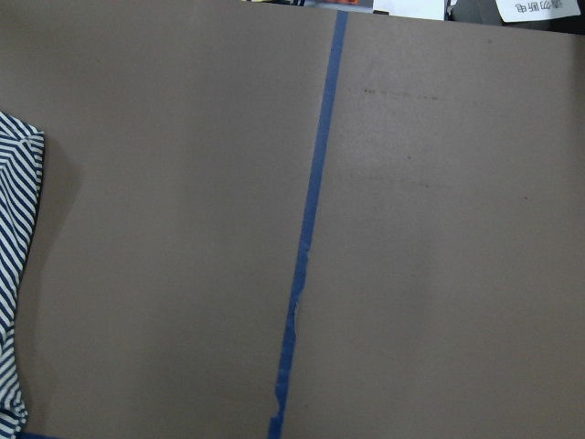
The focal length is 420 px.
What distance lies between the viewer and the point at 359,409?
0.321 meters

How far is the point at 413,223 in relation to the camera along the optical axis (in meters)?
0.349

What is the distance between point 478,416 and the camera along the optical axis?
31.7cm

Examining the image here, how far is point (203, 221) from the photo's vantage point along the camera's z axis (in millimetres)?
355

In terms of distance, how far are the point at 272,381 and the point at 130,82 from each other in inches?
11.37

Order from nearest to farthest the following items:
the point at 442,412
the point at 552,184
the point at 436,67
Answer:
1. the point at 442,412
2. the point at 552,184
3. the point at 436,67

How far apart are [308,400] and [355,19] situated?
1.089 ft

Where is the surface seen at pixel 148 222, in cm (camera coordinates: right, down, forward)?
(-12.3, 0.4, 35.7)

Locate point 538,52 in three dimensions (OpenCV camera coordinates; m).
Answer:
(0.219, -0.148, 0.377)

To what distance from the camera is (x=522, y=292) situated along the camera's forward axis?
335 millimetres

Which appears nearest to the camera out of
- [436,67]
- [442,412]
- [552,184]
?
[442,412]

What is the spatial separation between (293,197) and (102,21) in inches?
9.86

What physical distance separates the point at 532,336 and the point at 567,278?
0.055m

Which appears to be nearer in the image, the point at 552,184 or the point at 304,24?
the point at 552,184

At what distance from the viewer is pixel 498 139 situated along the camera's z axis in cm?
36.1

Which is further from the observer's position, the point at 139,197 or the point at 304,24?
the point at 304,24

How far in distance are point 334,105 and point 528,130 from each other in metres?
0.168

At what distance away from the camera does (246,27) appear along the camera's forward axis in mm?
392

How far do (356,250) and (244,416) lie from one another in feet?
0.510

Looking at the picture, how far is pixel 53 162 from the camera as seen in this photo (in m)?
0.373

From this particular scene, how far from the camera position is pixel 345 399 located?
322 mm

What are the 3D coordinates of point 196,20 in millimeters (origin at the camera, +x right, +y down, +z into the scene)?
(-91, -185, 396)

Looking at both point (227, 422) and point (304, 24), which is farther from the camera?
point (304, 24)
